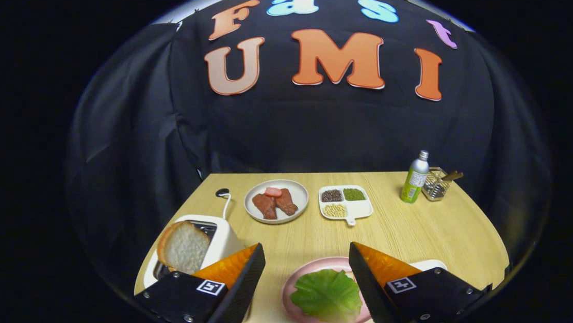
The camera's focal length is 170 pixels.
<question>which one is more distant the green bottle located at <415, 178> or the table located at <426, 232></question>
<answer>That's the green bottle.</answer>
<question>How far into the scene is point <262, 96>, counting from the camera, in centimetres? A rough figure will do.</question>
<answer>About 67 cm from the camera.</answer>
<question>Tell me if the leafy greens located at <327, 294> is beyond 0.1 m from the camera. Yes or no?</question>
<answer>yes</answer>
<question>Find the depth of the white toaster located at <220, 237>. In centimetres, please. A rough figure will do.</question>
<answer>Looks like 21 cm.</answer>
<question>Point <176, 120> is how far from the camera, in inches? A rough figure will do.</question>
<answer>It's roughly 30 in from the lens.</answer>
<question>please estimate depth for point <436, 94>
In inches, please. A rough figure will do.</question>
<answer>Its depth is about 18 in.</answer>
